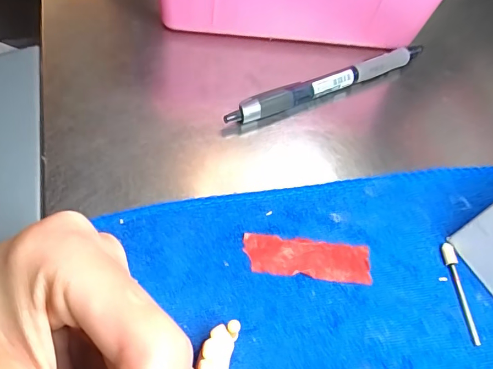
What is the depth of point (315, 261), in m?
0.194
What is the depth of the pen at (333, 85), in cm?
24.7
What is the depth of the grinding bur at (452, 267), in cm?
19.0
